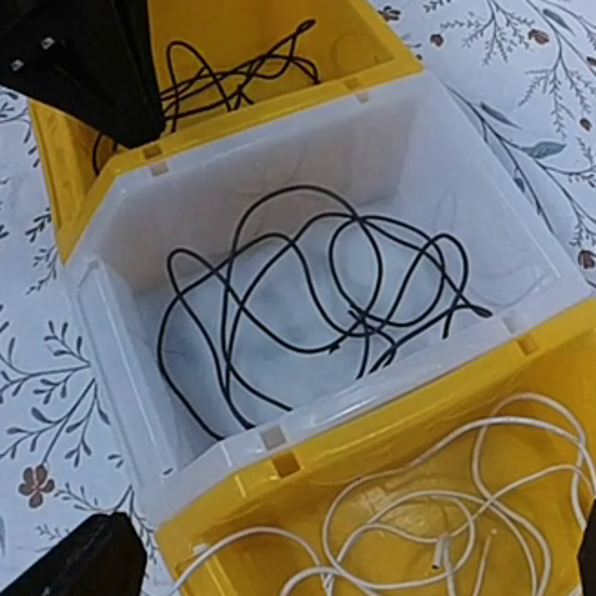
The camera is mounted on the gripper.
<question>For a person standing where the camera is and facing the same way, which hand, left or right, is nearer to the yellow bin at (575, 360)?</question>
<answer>Right.</answer>
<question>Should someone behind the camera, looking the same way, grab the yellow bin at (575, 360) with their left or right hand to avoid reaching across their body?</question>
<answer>Right.</answer>
